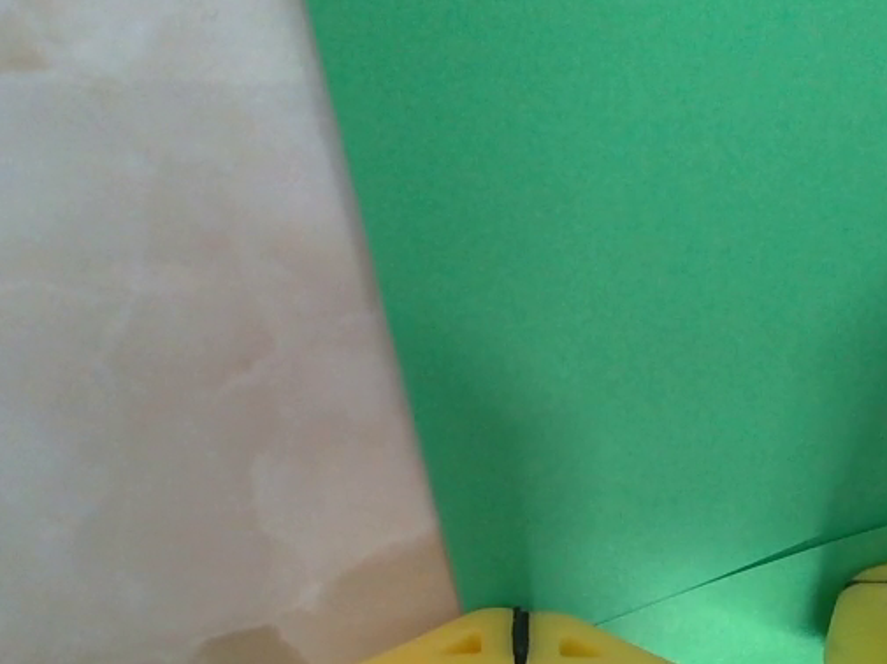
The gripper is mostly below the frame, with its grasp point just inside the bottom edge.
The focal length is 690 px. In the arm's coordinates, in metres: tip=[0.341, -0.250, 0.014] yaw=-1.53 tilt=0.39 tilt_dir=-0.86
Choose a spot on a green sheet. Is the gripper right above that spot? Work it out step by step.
Green sheet: at (696, 215)
Where the gripper would land: (517, 641)
Offset right in the image ≈ 0.023 m
Offset up in the image ≈ 0.057 m
Image right, in the arm's axes = (cos(yaw), sin(yaw)) = (cos(-1.53), sin(-1.53)) = (0.041, -0.999)
Image up, in the arm's axes = (-sin(yaw), cos(yaw)) = (0.999, 0.041)
Move = offset right × image right + offset up × image up = 0.023 × (0.041, -0.999) + 0.057 × (0.999, 0.041) = (0.058, -0.021) m
Goal = tip + move = (0.341, -0.250) + (0.058, -0.021) = (0.399, -0.271) m
Distance to move = √(0.058² + (-0.021)²) = 0.062 m
Lined up (within 0.02 m)? 0.062 ≥ 0.02, so no
